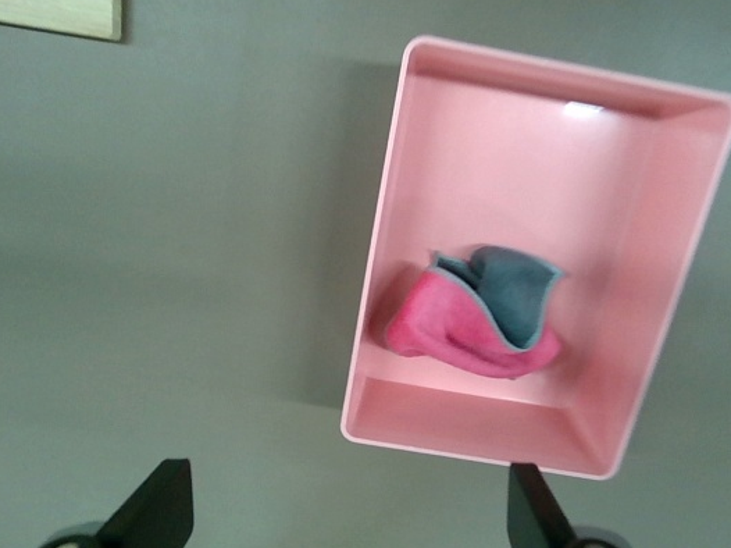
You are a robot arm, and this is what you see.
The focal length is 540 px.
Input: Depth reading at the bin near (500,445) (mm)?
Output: 478 mm
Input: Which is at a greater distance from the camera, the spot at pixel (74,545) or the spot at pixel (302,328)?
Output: The spot at pixel (302,328)
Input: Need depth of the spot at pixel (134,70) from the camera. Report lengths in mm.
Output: 477 mm
